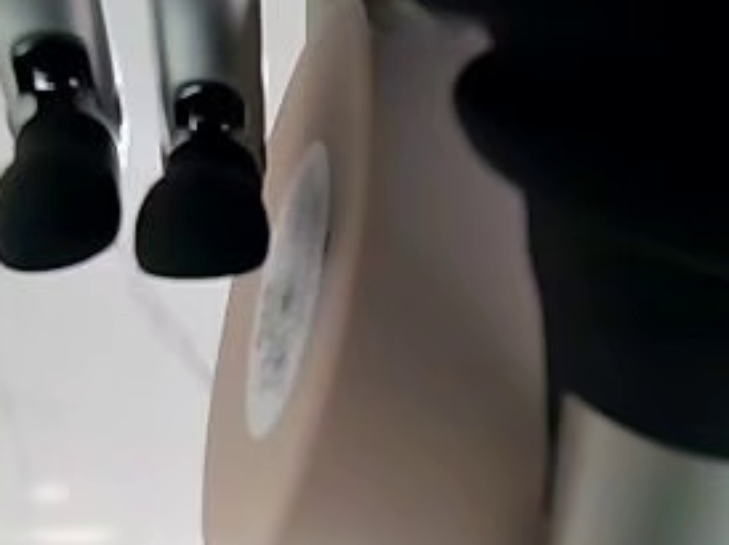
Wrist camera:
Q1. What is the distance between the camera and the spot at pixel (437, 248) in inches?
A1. approx. 3.5 in

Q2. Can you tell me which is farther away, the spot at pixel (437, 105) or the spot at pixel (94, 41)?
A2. the spot at pixel (94, 41)

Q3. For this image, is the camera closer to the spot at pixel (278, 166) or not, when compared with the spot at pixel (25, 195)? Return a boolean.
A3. false

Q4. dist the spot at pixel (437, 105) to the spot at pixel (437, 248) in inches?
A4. approx. 0.7 in

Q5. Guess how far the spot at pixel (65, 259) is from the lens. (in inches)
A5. approx. 4.4 in

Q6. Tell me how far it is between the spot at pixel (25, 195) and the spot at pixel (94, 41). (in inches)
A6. approx. 1.2 in

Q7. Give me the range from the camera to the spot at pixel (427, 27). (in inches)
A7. approx. 4.0 in

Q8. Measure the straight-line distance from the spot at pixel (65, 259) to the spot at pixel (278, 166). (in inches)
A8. approx. 1.6 in

